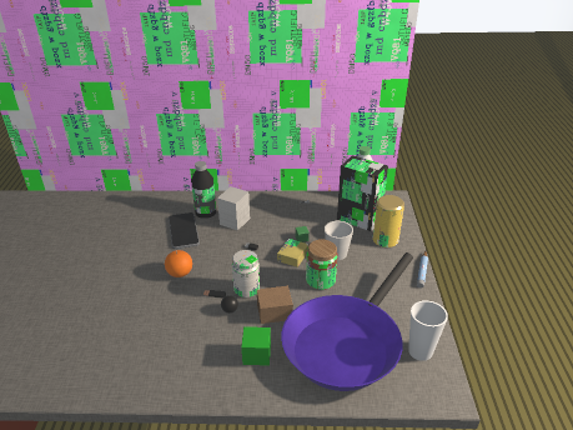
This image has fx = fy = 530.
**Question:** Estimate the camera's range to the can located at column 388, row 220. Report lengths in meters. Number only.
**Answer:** 1.31

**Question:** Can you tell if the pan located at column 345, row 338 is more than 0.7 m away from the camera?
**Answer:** Yes.

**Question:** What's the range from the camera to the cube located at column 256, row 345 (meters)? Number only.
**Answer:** 1.03

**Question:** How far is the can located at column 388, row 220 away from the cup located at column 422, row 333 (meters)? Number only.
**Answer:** 0.36

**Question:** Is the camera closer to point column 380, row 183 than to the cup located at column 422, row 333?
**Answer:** No.

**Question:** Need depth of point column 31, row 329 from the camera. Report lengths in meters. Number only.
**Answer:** 1.14

